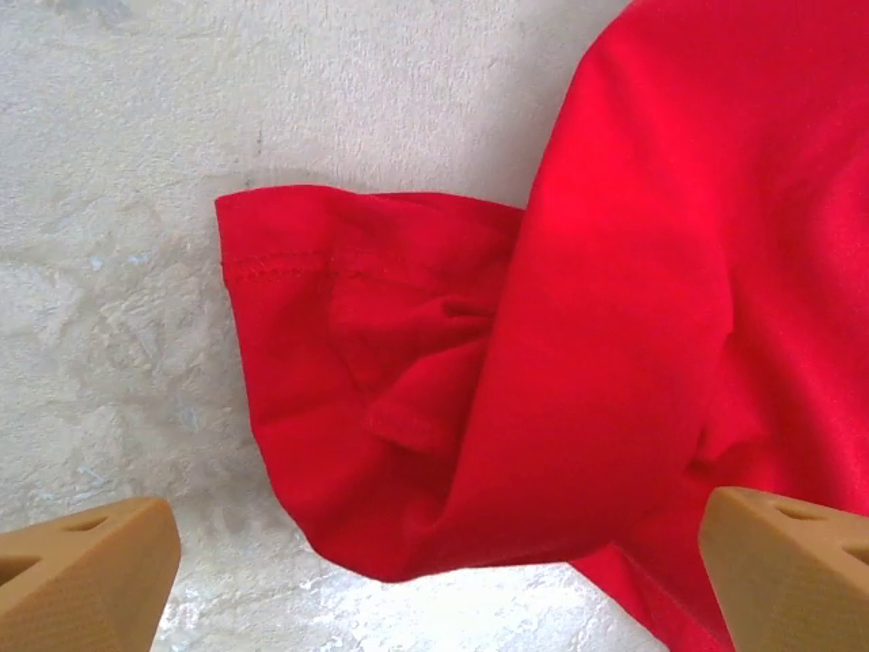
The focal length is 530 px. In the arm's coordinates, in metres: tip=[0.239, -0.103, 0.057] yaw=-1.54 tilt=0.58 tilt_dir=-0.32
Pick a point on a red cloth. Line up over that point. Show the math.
Red cloth: pixel (490, 386)
Where the gripper would land: (412, 489)
Offset right in the image ≈ 0.015 m
Offset up in the image ≈ 0.023 m
Image right, in the arm's axes = (cos(yaw), sin(yaw)) = (cos(-1.54), sin(-1.54)) = (0.031, -1.000)
Image up, in the arm's axes = (-sin(yaw), cos(yaw)) = (1.000, 0.031)
Move = offset right × image right + offset up × image up = 0.015 × (0.031, -1.000) + 0.023 × (1.000, 0.031) = (0.023, -0.014) m
Target = tip + move = (0.239, -0.103) + (0.023, -0.014) = (0.262, -0.117) m
Distance to move = √(0.023² + (-0.014)²) = 0.027 m
Already lined up (within 0.02 m)? 0.027 ≥ 0.02, so no
